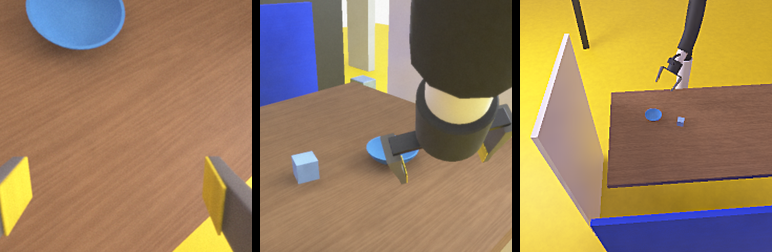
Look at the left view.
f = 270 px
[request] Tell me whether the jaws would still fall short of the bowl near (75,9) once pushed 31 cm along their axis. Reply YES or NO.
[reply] NO
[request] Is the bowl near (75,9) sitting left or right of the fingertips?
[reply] Left.
